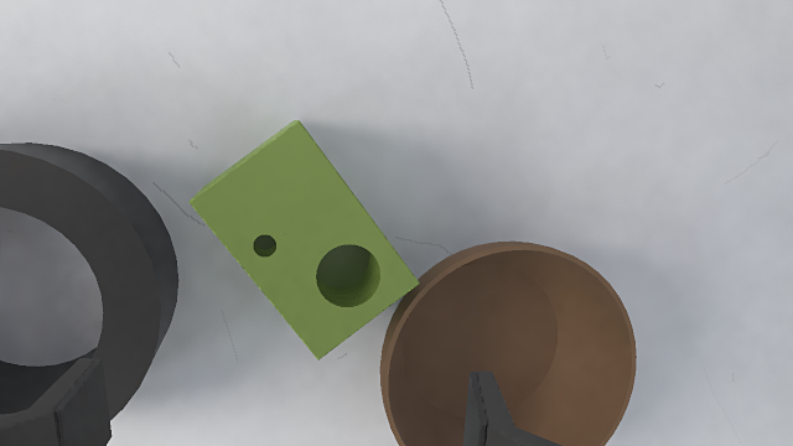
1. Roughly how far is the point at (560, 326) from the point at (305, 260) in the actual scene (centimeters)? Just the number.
14.4
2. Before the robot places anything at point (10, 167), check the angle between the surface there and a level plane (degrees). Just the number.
0
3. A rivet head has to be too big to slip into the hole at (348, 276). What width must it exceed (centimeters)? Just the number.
2.4
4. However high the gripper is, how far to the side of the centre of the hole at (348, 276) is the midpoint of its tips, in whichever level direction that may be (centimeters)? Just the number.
2.9
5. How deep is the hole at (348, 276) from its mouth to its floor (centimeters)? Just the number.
3.0
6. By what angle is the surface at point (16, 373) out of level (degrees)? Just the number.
90
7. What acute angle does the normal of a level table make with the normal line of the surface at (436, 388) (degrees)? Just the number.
0
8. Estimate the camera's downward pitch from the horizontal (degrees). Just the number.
76
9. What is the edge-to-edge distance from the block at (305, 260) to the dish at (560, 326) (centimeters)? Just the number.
0.6
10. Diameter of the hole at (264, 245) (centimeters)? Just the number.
0.8
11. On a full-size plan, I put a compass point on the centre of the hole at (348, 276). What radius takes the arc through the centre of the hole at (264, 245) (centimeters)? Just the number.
3.3
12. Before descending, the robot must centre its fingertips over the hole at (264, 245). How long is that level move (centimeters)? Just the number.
2.8
